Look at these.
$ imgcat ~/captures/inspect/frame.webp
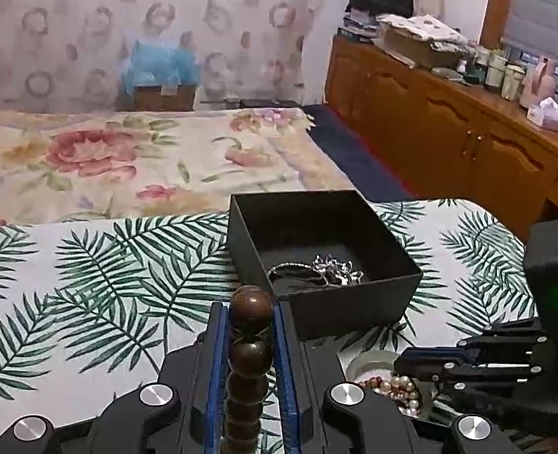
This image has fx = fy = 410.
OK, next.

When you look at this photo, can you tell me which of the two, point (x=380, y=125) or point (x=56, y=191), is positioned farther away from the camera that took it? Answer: point (x=380, y=125)
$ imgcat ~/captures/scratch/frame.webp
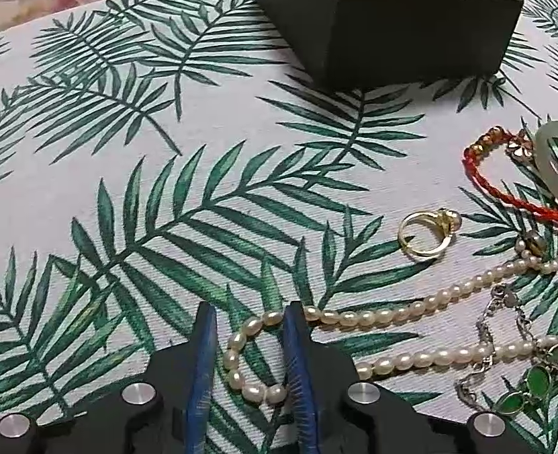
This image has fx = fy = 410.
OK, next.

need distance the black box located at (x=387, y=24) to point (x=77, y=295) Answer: 0.18m
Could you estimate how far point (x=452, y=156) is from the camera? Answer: 0.18m
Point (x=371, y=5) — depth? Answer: 0.16m
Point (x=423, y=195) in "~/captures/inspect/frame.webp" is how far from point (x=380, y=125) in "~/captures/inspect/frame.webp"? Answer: 0.45m
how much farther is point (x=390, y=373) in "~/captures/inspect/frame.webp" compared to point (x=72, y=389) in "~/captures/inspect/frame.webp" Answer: 0.06m
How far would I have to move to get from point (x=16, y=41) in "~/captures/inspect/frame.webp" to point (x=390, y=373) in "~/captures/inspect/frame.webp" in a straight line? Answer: 2.09m
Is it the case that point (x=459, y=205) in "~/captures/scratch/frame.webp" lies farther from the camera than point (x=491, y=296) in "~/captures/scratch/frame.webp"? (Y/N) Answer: Y
